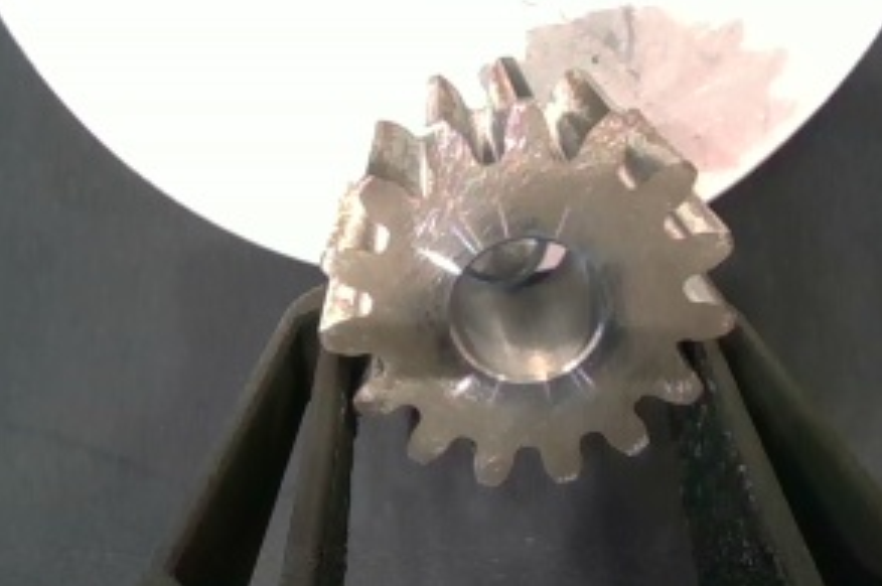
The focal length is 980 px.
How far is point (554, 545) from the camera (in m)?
0.185
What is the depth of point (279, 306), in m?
0.163
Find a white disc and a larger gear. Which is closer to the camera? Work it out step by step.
White disc: pixel (228, 46), depth ~ 14.1 cm
Larger gear: pixel (530, 240), depth ~ 9.9 cm
Comparison: 9.9 < 14.1
Answer: larger gear
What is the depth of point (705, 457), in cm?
10.4
